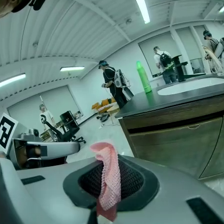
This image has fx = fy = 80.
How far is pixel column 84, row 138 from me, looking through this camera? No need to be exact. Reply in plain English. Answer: Estimated at 2.2 meters.
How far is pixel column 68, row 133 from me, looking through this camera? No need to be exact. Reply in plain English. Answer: Estimated at 1.7 meters.
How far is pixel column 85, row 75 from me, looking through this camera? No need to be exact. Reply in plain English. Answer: Estimated at 4.5 meters.
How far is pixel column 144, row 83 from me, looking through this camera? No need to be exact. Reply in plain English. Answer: Estimated at 0.5 meters.
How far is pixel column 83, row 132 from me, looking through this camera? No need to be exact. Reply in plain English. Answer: Estimated at 2.8 meters.
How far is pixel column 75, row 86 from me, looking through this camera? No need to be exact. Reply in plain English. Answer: Estimated at 4.4 meters.
